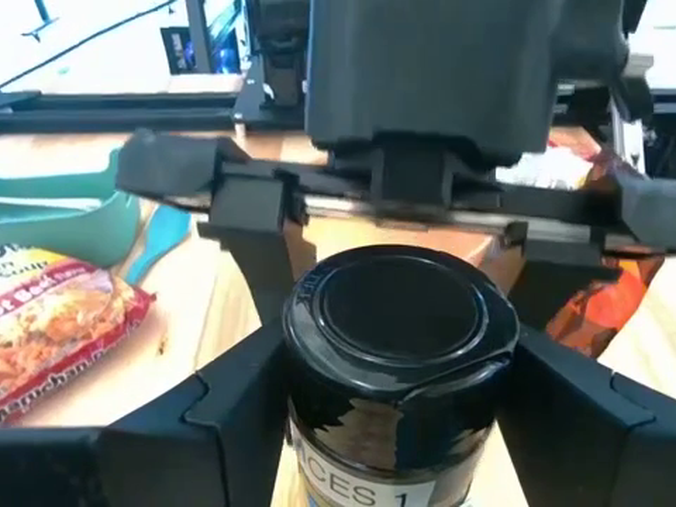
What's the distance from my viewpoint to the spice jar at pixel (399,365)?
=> 7.6 cm.
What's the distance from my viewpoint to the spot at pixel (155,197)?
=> 14.5 cm.
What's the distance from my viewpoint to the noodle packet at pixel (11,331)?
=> 25.8 cm.
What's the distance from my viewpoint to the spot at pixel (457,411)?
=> 7.5 cm.
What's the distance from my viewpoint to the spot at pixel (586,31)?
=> 7.9 cm.
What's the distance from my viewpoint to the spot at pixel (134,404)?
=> 27.4 cm.
